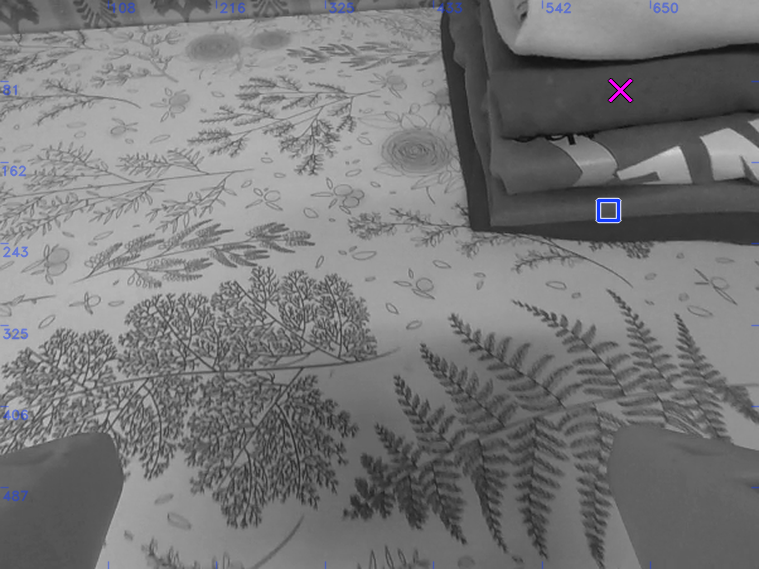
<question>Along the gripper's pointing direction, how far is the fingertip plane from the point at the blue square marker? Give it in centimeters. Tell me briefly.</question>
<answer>Looks like 13.0 centimetres.</answer>
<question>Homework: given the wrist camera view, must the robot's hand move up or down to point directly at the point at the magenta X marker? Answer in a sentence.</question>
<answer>Camera frame says up.</answer>
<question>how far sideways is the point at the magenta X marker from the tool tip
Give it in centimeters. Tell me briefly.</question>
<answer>About 10.2 centimetres to the right.</answer>
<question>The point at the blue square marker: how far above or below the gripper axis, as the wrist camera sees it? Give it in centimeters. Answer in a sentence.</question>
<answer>Moving 0.4 centimetres up aligns it.</answer>
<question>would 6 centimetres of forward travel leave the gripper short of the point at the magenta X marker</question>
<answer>yes</answer>
